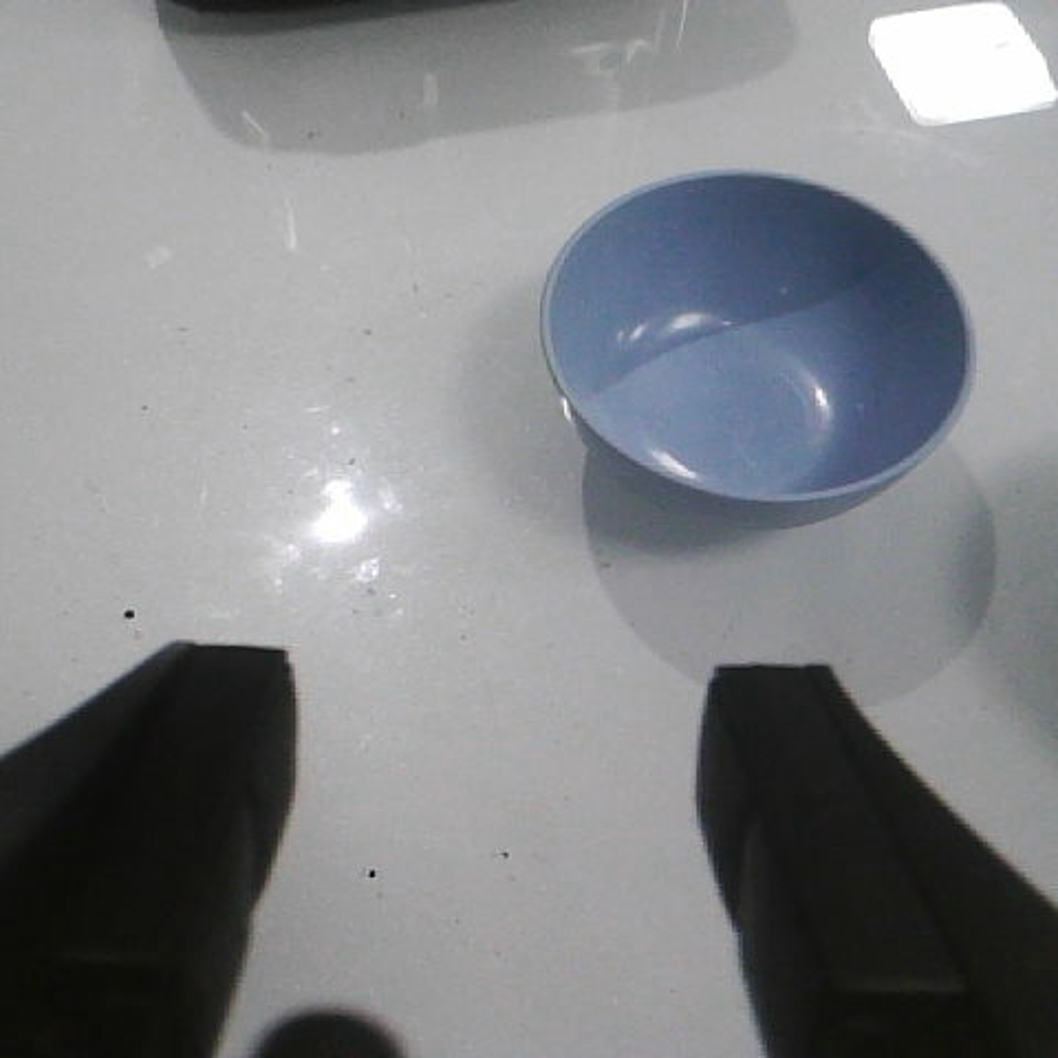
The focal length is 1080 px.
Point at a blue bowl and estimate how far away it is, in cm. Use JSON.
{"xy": [754, 336], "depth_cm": 39.7}
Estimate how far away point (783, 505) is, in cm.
30.8
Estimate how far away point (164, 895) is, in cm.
7.9
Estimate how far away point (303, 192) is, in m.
0.451
